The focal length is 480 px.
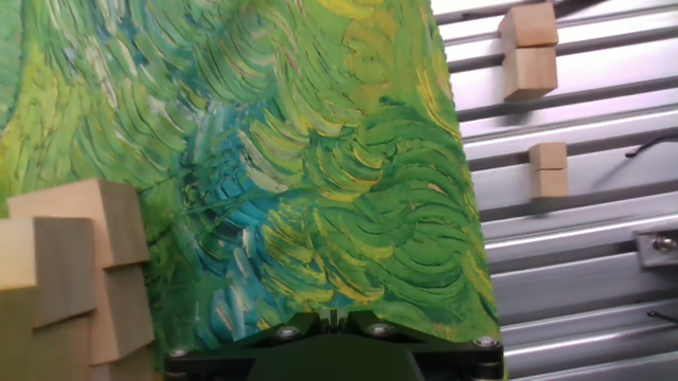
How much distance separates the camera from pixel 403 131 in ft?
1.220

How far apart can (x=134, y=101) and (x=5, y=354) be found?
206 millimetres

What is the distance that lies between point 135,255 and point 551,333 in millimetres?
308

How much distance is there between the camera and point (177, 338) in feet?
1.163

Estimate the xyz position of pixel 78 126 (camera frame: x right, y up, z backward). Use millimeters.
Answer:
(-203, 46, -371)

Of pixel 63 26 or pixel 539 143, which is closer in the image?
pixel 539 143

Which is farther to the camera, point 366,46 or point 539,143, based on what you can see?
point 366,46

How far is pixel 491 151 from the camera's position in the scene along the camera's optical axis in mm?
373

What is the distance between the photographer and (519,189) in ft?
1.215

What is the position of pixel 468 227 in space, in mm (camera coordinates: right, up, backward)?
(97, -31, -366)

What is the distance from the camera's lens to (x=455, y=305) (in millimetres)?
359

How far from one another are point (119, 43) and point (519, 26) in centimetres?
30.5

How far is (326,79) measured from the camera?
375 millimetres

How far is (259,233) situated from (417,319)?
0.441 ft

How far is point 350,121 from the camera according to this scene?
0.372 m

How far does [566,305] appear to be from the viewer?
1.191ft

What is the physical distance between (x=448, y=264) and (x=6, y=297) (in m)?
0.275

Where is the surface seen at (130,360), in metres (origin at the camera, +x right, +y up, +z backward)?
(-0.142, -0.118, -0.324)

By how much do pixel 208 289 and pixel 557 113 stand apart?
0.987 ft

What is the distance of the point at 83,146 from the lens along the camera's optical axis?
0.370 m
